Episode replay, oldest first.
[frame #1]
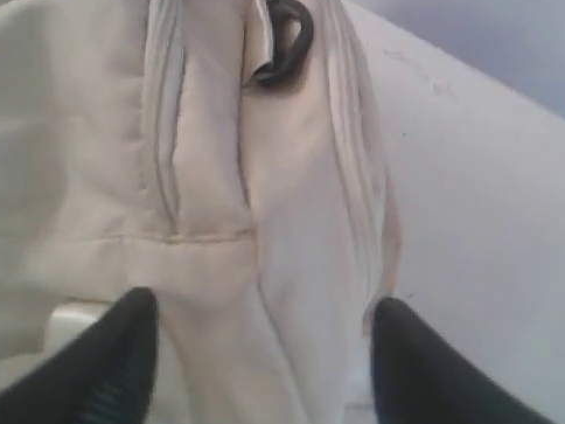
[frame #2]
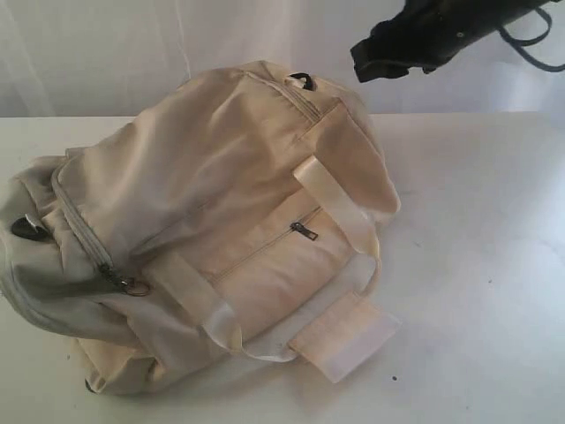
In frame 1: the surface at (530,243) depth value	393 millimetres
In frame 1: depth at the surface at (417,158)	415 millimetres
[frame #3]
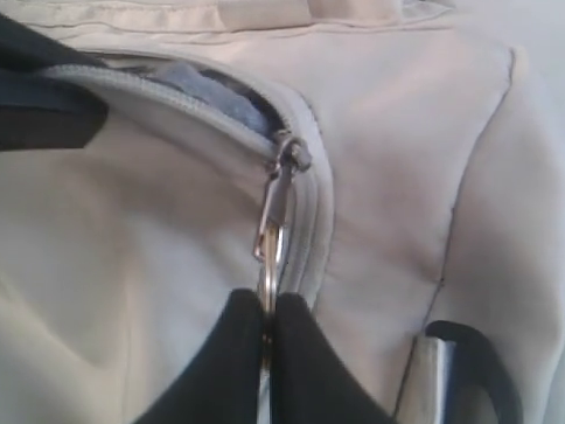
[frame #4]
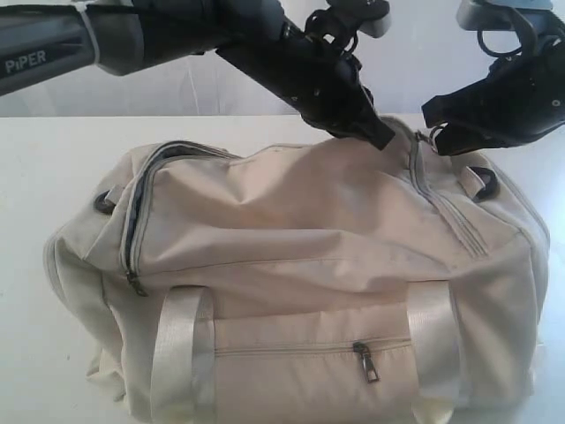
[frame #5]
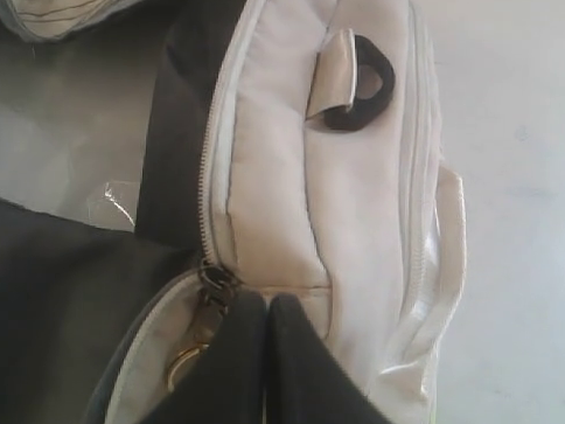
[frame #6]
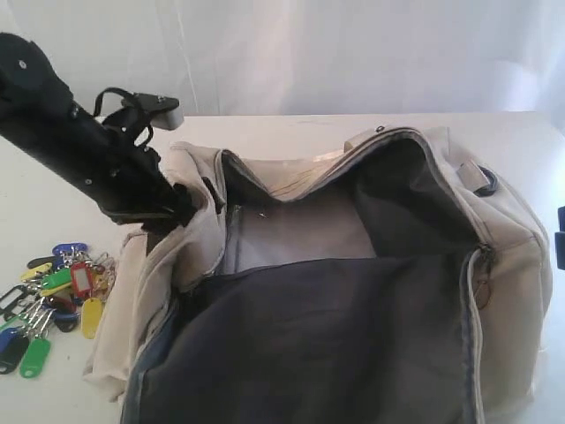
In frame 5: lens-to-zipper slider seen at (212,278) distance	196 millimetres
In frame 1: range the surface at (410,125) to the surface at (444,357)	348 millimetres
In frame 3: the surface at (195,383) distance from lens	83 millimetres
